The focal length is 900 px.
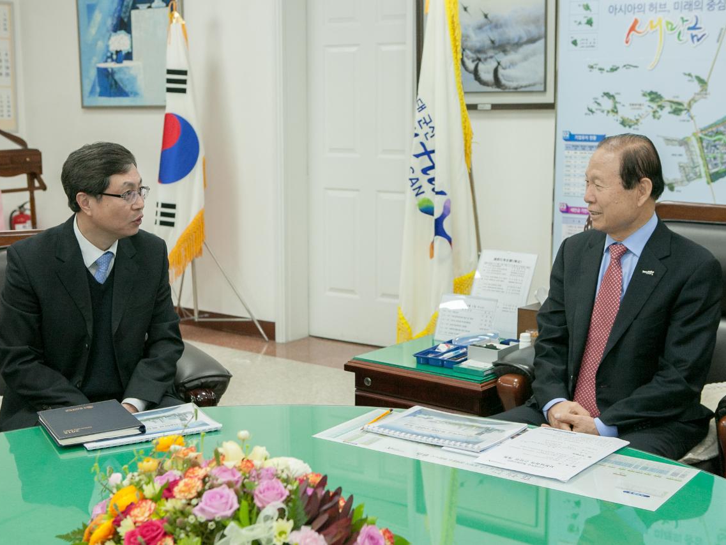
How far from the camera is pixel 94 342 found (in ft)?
8.72

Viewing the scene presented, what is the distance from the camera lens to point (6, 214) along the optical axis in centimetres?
682

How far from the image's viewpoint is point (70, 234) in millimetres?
2642

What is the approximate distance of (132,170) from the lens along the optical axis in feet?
8.78

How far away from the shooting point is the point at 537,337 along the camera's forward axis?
9.49ft

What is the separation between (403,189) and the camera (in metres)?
5.09

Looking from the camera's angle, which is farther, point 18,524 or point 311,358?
point 311,358

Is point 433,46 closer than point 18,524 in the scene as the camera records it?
No

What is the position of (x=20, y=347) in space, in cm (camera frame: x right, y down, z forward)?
(-97, 21, 256)

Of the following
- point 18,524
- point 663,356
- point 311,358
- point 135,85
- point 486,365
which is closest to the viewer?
point 18,524

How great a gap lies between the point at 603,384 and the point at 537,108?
2.18 m

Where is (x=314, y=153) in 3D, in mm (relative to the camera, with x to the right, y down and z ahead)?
(-292, -716, 5455)

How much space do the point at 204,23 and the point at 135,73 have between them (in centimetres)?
77

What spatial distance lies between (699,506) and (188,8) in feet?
15.9

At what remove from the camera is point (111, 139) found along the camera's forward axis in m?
6.45

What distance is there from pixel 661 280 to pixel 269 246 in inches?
131

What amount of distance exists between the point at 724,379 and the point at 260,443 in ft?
5.45

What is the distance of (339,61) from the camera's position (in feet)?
17.2

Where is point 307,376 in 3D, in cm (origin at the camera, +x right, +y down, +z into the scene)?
(-29, 55, 477)

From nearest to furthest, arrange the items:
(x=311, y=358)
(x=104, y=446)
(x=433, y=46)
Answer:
(x=104, y=446)
(x=433, y=46)
(x=311, y=358)

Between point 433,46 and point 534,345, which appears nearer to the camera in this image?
point 534,345

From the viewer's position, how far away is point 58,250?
8.58 ft

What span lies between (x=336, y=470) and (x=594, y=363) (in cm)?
105
